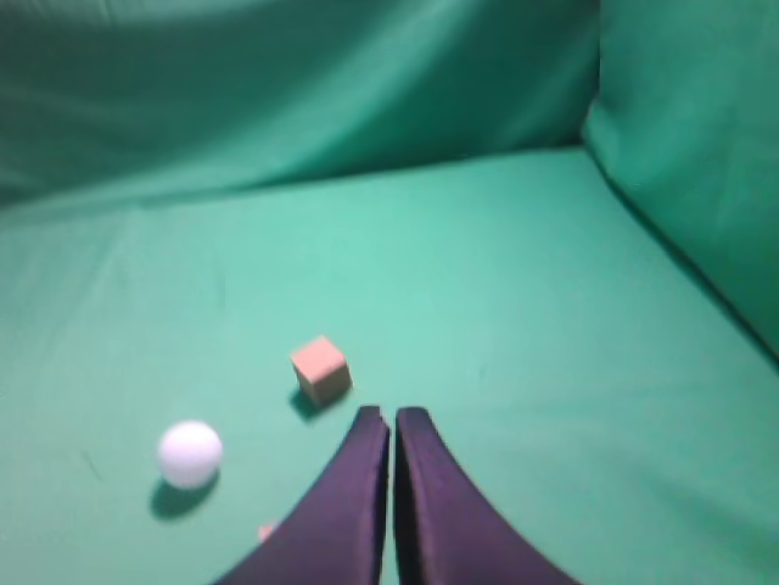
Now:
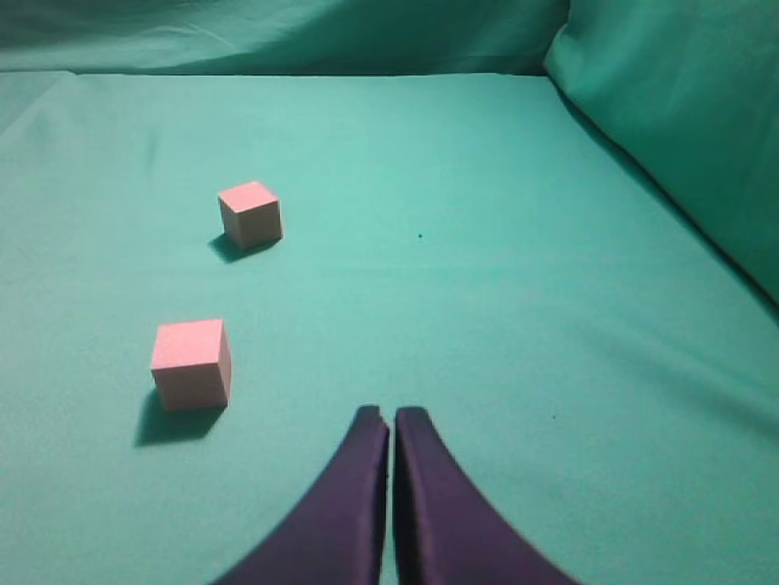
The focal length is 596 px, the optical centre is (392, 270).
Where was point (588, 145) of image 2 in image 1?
[636, 236]
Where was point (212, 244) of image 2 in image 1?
[290, 402]
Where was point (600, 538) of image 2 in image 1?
out of view
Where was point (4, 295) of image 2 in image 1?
[118, 482]
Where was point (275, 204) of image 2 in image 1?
[344, 364]
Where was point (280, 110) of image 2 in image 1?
[331, 225]
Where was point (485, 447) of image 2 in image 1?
out of view
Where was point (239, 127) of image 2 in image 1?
[295, 252]
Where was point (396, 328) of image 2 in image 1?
hidden
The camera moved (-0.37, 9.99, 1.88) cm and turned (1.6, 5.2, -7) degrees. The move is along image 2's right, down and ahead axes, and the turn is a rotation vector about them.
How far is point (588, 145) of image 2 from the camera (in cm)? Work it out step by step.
Match in image 1: (636, 236)
Lens distortion: small
With the camera's turn undone = (636, 236) rotated by (-1.6, -5.2, 7) degrees = (576, 279)
Shift in y = 279 - 145 = 134 px
Pixels from centre = 279 - 270 = 9 px
Depth = (focal length · move down - pixels from centre · move ahead) / shift = (596 · 9.99 - 9 · 1.88) / 134 = (5954.04 - 16.92) / 134 = 5937.12 / 134 = 44.3 cm
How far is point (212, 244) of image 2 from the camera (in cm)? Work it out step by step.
Match in image 1: (290, 402)
Lens distortion: small
With the camera's turn undone = (290, 402) rotated by (-1.6, -5.2, 7) degrees = (216, 405)
Shift in y = 405 - 244 = 161 px
Pixels from centre = 405 - 270 = 135 px
Depth = (focal length · move down - pixels from centre · move ahead) / shift = (596 · 9.99 - 135 · 1.88) / 161 = (5954.04 - 253.8) / 161 = 5700.24 / 161 = 35.4 cm
